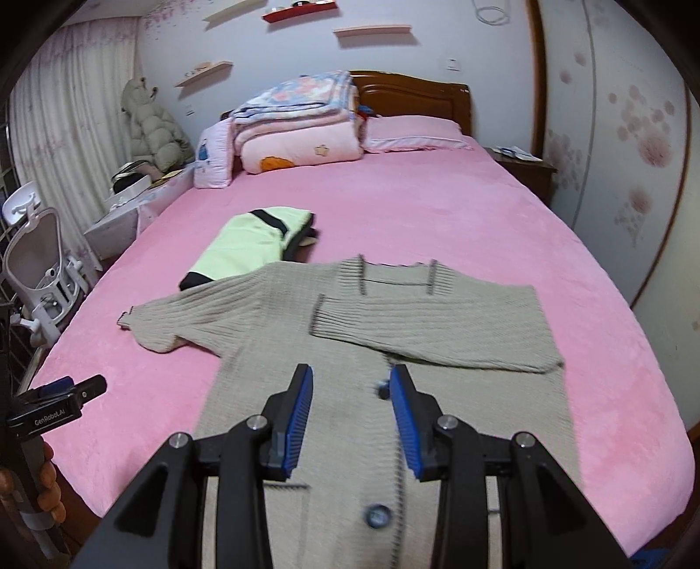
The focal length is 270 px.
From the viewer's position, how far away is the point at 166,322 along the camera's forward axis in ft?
1.508

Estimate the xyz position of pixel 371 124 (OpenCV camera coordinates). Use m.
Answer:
(0.123, -1.093, 1.371)

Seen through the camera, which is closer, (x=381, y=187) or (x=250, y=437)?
(x=250, y=437)

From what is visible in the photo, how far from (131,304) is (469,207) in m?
1.014

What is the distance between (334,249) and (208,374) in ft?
1.241

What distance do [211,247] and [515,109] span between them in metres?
2.106

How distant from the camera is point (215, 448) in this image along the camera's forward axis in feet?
0.226

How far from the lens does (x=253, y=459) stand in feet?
0.206

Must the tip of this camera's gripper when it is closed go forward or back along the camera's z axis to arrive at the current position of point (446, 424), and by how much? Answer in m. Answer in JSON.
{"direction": "back", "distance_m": 0.053}

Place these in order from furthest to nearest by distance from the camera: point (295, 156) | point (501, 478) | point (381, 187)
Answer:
point (295, 156) > point (381, 187) > point (501, 478)

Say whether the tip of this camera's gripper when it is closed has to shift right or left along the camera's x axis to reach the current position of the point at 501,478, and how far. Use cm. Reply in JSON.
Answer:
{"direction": "right", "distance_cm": 4.8}

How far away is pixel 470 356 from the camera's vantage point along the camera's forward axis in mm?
341

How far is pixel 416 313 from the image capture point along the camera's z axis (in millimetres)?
420

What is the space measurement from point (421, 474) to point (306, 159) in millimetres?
1355

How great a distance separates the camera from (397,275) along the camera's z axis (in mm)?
501

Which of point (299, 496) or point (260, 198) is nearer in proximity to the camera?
point (299, 496)

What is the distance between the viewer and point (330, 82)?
987mm

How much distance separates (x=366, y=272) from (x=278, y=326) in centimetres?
19.9

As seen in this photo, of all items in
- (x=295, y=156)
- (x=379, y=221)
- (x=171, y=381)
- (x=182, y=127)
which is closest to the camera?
(x=171, y=381)

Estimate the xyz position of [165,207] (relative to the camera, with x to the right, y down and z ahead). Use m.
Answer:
(-1.000, -0.514, 1.117)

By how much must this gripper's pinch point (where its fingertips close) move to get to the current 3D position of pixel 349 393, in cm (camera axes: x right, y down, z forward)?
(-0.3, 8.0, 20.0)

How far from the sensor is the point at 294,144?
44.19 inches

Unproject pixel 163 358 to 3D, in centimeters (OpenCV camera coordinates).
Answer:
(-35.7, 10.6, 40.9)

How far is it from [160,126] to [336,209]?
5.293 feet

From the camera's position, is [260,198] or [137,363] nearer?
[137,363]

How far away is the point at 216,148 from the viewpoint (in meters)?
1.086

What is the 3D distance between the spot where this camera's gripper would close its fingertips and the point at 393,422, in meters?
0.198
